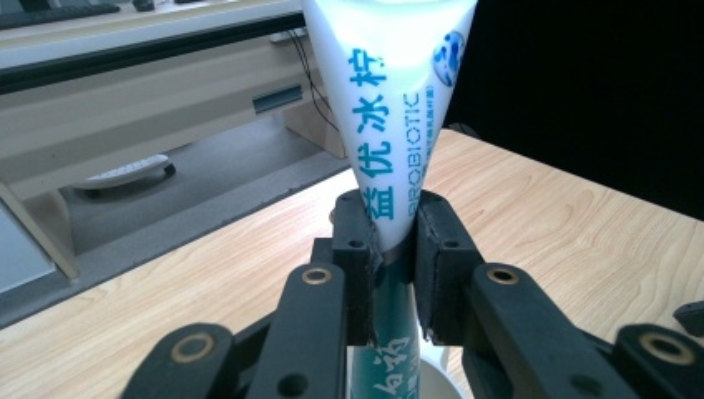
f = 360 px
| point (190, 238) observed depth | 52.3 in |
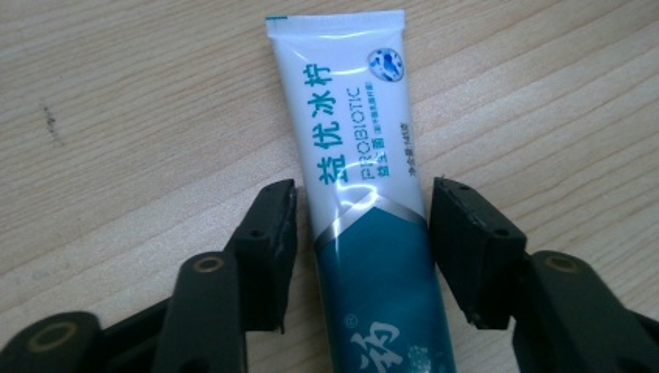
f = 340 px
| the white-and-teal plastic toothpaste tube at (366, 179) observed depth | 3.7 in |
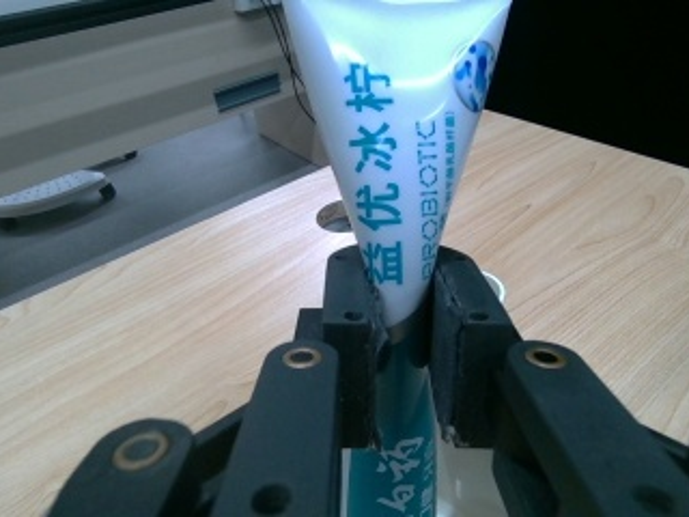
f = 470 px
| the white toothpaste tube at (399, 130) observed depth | 3.1 in |
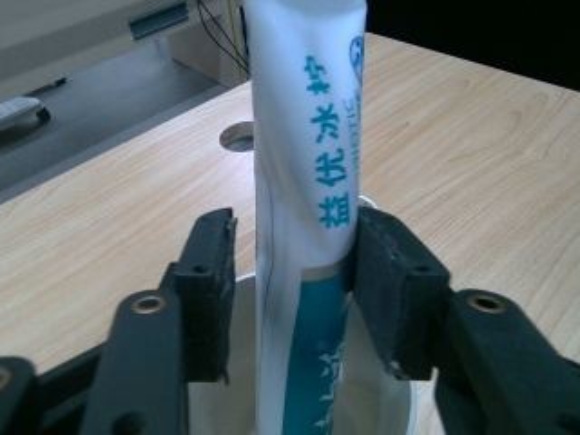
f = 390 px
| point (298, 385) observed depth | 4.0 in |
